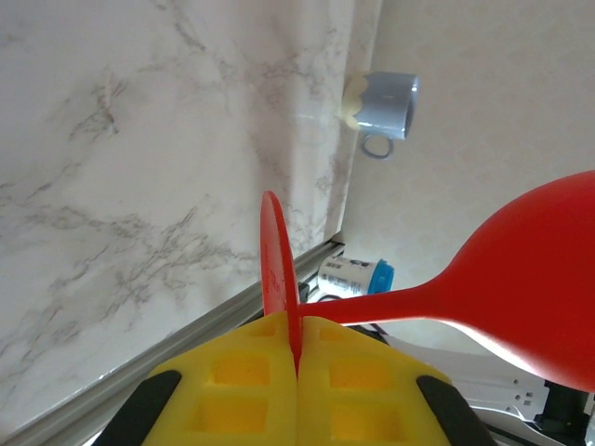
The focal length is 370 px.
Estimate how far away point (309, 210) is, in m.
0.503
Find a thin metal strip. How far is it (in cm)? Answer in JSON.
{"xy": [81, 417], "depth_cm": 22.0}
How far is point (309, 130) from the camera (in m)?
0.438
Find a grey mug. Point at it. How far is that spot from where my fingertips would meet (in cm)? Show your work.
Where the fingertips would meet: at (299, 335), depth ≈ 9.5 cm
Grey mug: at (378, 104), depth ≈ 49.7 cm
Ahead = object depth - fingertip depth = 49.7 - 9.5 = 40.2 cm
Right of the fingertips ≈ 11.2 cm
Down from the fingertips ≈ -19.0 cm
Straight-line distance = √(ahead² + right² + down²) = √(40.2² + 11.2² + (-19.0)²) = 45.9 cm
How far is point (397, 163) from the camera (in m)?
0.686
